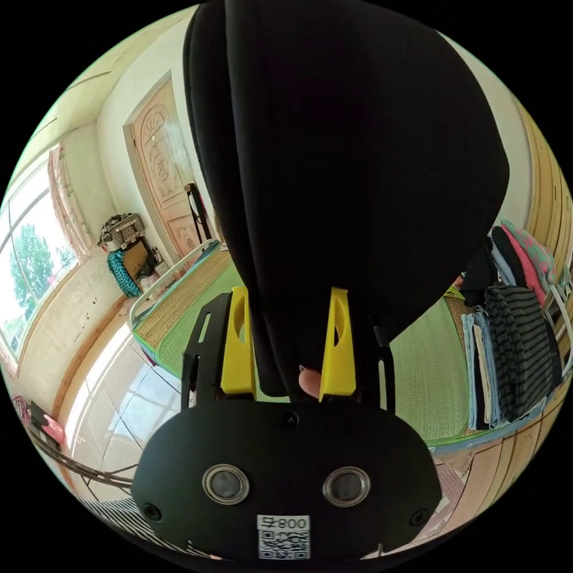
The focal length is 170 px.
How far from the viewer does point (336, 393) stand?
5.9cm

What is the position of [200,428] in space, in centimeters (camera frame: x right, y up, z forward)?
(-2.9, -4.4, 3.9)

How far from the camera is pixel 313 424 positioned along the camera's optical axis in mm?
43

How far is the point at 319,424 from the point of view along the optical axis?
0.140 ft

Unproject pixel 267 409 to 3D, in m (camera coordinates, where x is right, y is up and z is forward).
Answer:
(-0.007, -0.038, 0.047)

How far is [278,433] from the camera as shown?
0.133 ft

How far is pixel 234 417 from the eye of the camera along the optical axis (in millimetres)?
44

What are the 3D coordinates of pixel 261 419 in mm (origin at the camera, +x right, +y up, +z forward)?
(-9, -40, 44)

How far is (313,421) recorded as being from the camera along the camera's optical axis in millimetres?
44

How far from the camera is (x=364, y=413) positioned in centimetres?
4.5

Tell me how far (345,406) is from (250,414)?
1.26 inches

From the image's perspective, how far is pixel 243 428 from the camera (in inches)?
1.62

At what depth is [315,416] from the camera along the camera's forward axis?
45 mm

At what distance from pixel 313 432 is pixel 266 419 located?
1.5cm
